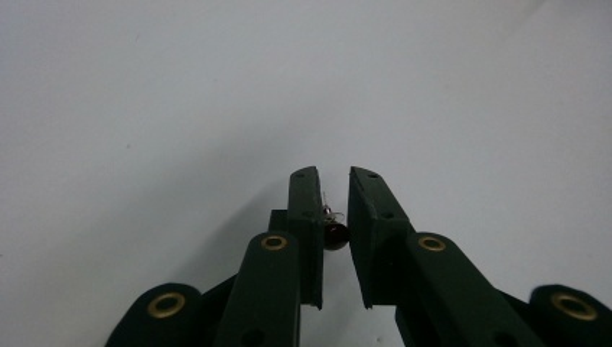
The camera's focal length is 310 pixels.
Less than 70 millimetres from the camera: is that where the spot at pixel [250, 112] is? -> No.
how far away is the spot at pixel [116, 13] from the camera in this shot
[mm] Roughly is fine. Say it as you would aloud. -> One hundred seventy-four millimetres.
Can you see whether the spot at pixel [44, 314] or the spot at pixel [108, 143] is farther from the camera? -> The spot at pixel [108, 143].
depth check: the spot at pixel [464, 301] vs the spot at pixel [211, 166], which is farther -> The spot at pixel [211, 166].
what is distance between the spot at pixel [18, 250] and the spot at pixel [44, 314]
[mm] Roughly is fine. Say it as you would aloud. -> Twenty-seven millimetres.
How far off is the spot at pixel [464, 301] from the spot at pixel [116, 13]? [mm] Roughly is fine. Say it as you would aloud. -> Two hundred eleven millimetres.
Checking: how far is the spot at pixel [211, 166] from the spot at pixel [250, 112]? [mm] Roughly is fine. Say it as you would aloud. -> Thirty-five millimetres.
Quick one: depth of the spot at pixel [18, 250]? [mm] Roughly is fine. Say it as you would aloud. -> One hundred sixteen millimetres.
